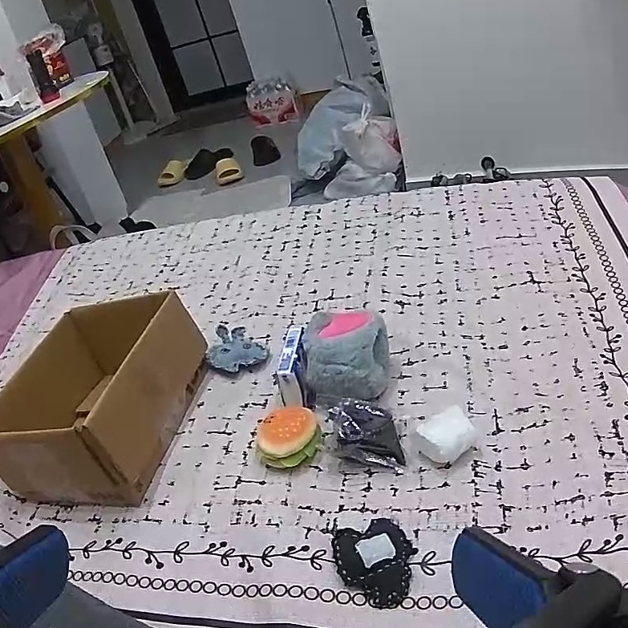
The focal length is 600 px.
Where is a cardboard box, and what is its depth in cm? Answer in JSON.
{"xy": [100, 355], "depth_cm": 67.0}
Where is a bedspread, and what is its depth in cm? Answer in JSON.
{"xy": [528, 305], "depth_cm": 57.3}
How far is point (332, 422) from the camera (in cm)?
48.7
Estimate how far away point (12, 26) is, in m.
1.623
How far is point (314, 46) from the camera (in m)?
2.562
